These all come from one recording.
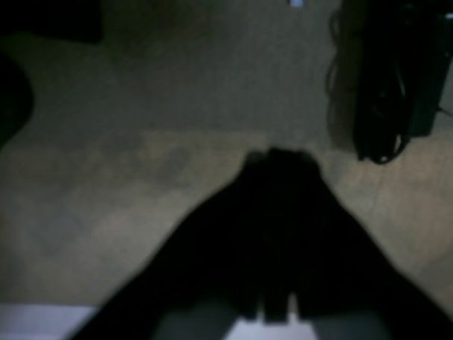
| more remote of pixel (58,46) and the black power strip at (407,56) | pixel (58,46) |
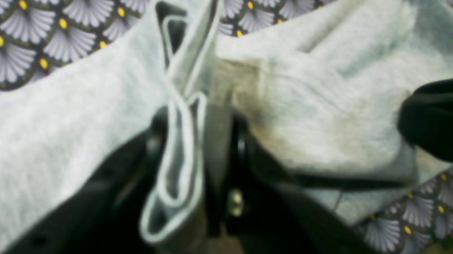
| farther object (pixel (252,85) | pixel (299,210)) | pixel (252,85) |
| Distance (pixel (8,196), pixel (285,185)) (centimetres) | 13.3 |
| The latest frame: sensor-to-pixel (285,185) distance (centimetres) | 8.2 |
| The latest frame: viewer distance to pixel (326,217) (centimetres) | 7.3 |
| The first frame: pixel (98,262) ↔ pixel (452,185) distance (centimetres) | 83.6 |
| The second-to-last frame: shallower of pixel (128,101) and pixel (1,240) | pixel (128,101) |
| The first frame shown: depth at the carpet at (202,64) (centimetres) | 67.5 |
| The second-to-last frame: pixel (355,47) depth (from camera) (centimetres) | 62.5 |
